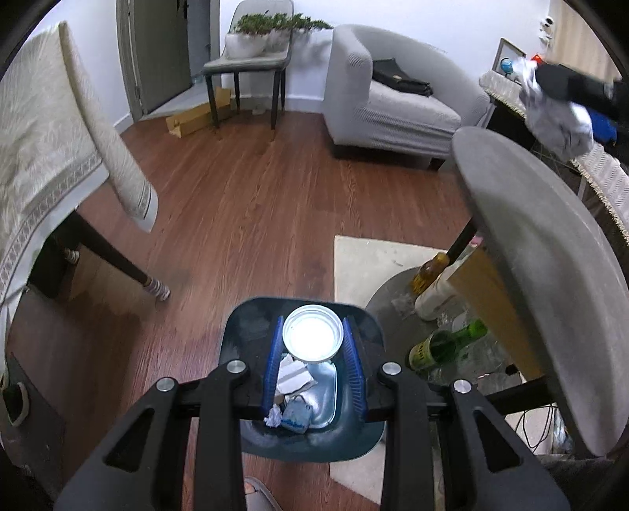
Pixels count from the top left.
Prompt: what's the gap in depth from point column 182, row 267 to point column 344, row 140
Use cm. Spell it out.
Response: twenty-seven centimetres

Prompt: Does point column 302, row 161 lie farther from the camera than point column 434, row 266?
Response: yes

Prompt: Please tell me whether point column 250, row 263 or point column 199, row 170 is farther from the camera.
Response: point column 199, row 170

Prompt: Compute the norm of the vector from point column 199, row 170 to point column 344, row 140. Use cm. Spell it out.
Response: sixty-five centimetres

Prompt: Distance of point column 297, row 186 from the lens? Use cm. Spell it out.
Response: ninety-one centimetres

